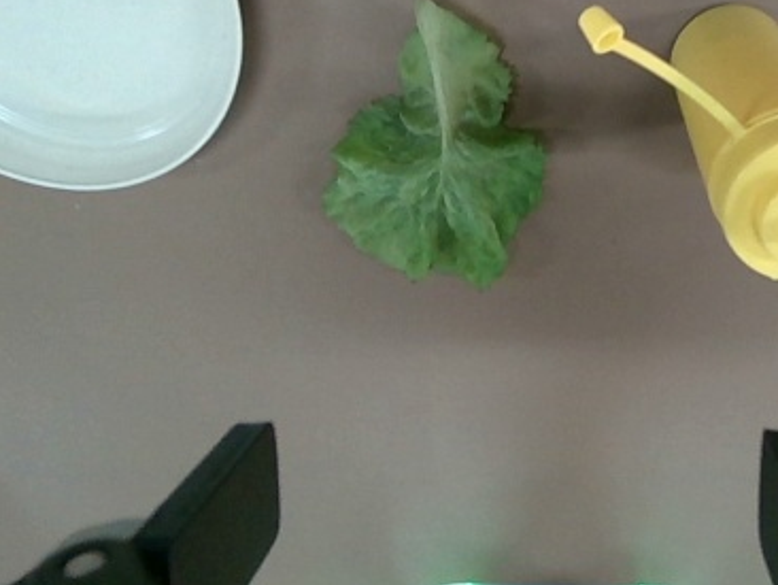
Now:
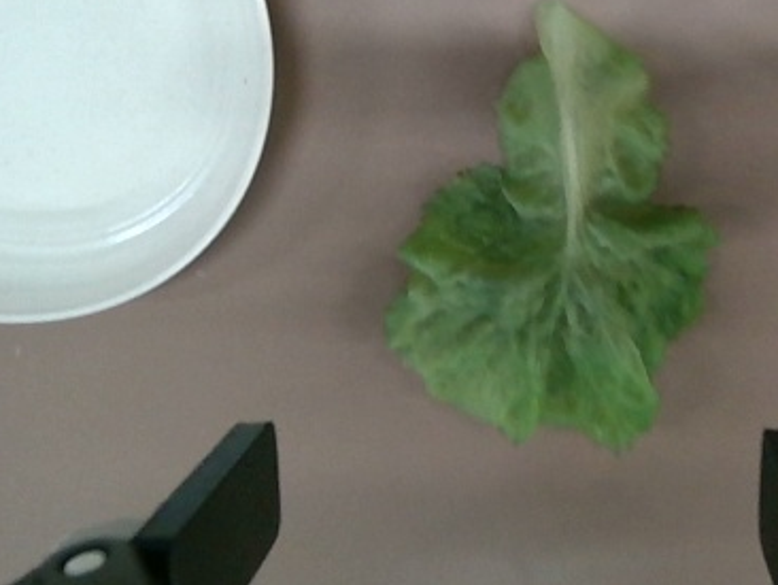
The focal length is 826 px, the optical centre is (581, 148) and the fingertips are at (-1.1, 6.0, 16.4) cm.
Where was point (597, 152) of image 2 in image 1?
[460, 94]
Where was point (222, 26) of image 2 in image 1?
[206, 0]
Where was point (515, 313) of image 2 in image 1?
[408, 197]
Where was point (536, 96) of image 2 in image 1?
[420, 56]
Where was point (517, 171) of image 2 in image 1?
[410, 102]
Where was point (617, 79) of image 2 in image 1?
[471, 49]
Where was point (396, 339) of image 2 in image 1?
[331, 210]
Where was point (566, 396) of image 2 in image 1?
[450, 252]
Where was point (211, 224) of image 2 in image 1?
[205, 130]
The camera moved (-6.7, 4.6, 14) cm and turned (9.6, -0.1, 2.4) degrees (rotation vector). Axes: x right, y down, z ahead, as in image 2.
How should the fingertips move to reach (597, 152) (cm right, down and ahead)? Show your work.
Same point in image 1: (460, 94)
Lens distortion: small
Corrected for the turn = (460, 94) rotated by (-9.6, 0.1, -2.4) degrees = (462, 238)
Shift in x = 462 - 597 = -135 px
Pixels from centre = 462 - 581 = -119 px
Depth = (focal length · move right - pixels from centre · move ahead) / shift = (826 · (-6.7) - (-119) · 14) / (-135) = (-5534.2 - (-1666)) / (-135) = -3868.2 / (-135) = 28.7 cm
Right of the camera = (x - centre x) · depth / focal length = (597 - 581) · 28.7 / 826 = 0.6 cm
Down from the camera = (y - centre y) · depth / focal length = (152 - 148) · 28.7 / 826 = 0.1 cm
Offset = (right, down, depth) - fingertips = (0.6, 0.1, 28.7) - (-1.1, 6.0, 16.4) = (1.7, -5.9, 12.3) cm
Would the fingertips close on that exact spot? no
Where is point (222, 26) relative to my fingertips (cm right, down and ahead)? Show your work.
Same point in image 1: (206, 0)
Lens distortion: small
Corrected for the turn = (206, 0) rotated by (-9.6, 0.1, -2.4) degrees = (210, 155)
Shift in y = 155 - 26 = 129 px
Pixels from centre = 155 - 148 = 7 px
Depth = (focal length · move down - pixels from centre · move ahead) / shift = (826 · 4.6 - 7 · 14) / 129 = (3799.6 - 98) / 129 = 3701.6 / 129 = 28.7 cm
Right of the camera = (x - centre x) · depth / focal length = (222 - 581) · 28.7 / 826 = -12.5 cm
Down from the camera = (y - centre y) · depth / focal length = (26 - 148) · 28.7 / 826 = -4.2 cm
Offset = (right, down, depth) - fingertips = (-12.5, -4.2, 28.7) - (-1.1, 6.0, 16.4) = (-11.4, -10.2, 12.3) cm
Would the fingertips close on that exact spot? no
